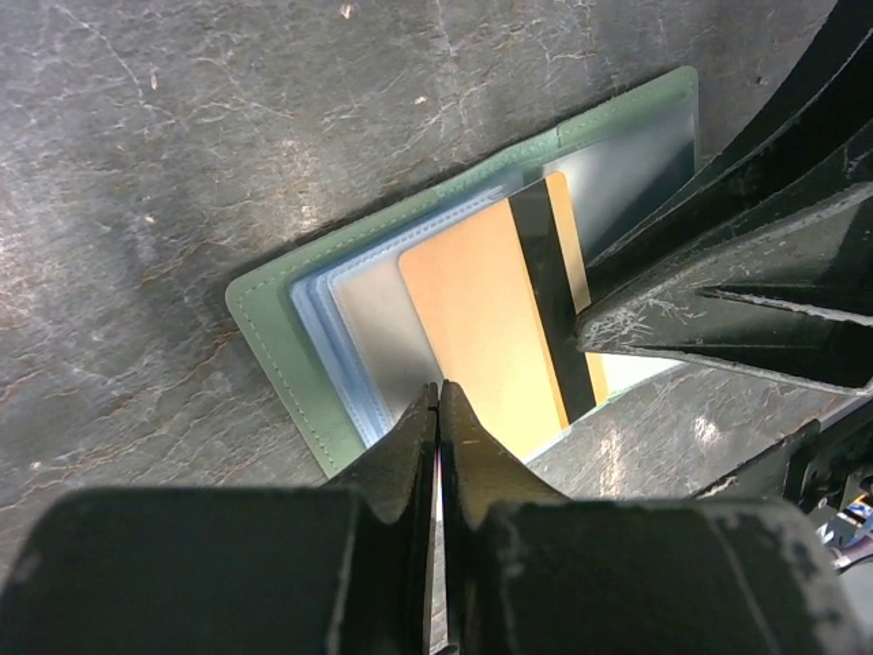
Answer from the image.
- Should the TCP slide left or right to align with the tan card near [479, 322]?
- Right
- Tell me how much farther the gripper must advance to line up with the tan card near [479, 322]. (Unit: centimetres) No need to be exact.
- About 2 centimeters
